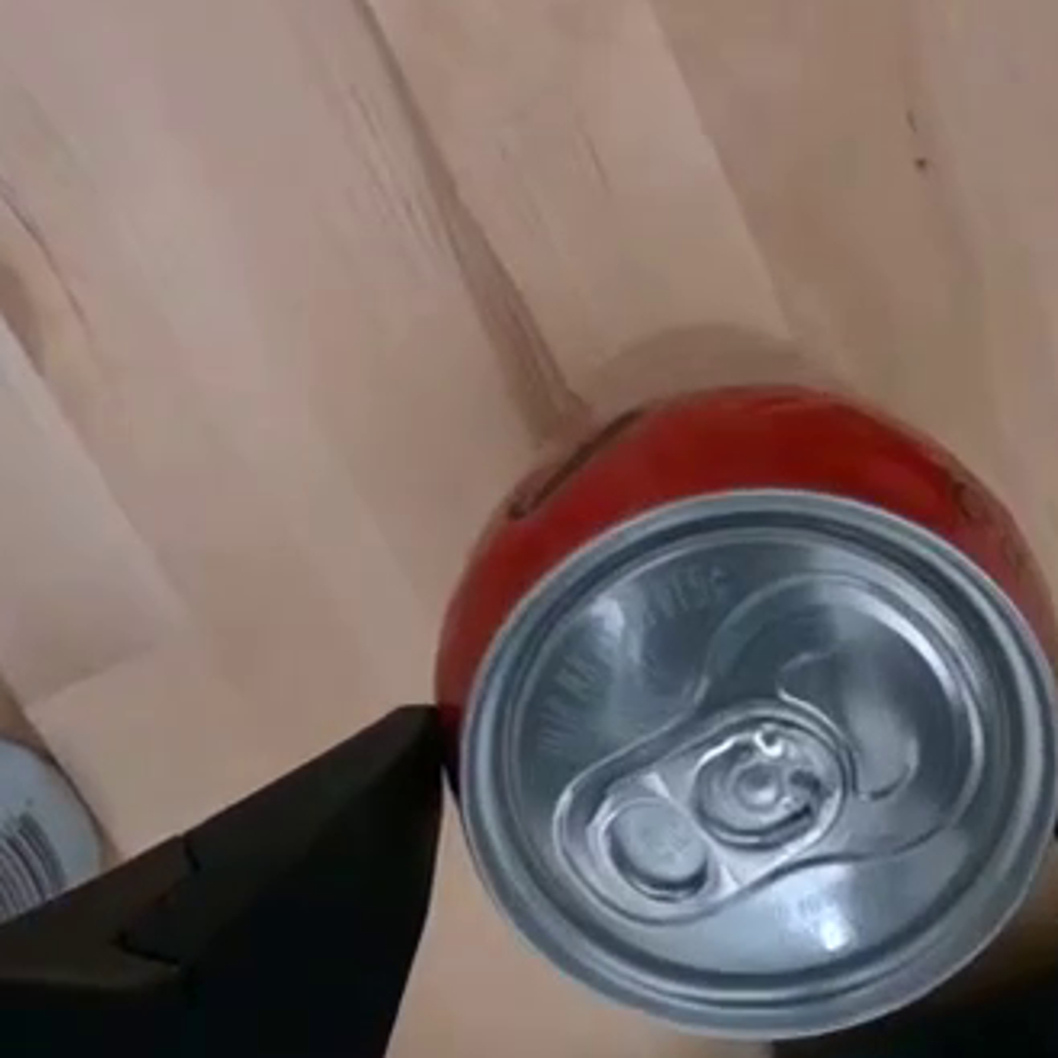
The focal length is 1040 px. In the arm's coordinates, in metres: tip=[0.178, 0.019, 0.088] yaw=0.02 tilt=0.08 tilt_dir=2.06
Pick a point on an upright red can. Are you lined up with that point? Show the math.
Upright red can: pixel (750, 770)
Where the gripper would land: (765, 743)
Offset right in the picture ≈ -0.002 m
Offset up in the picture ≈ 0.003 m
Picture right, in the arm's axes = (cos(yaw), sin(yaw)) = (cos(0.02), sin(0.02)) = (1.000, 0.020)
Picture up, in the arm's axes = (-sin(yaw), cos(yaw)) = (-0.020, 1.000)
Move = offset right × picture right + offset up × picture up = -0.002 × (1.000, 0.020) + 0.003 × (-0.020, 1.000) = (-0.002, 0.003) m
Goal = tip + move = (0.178, 0.019) + (-0.002, 0.003) = (0.176, 0.022) m
Distance to move = √((-0.002)² + 0.003²) = 0.004 m
Lined up (within 0.02 m)? 0.004 < 0.02, so yes
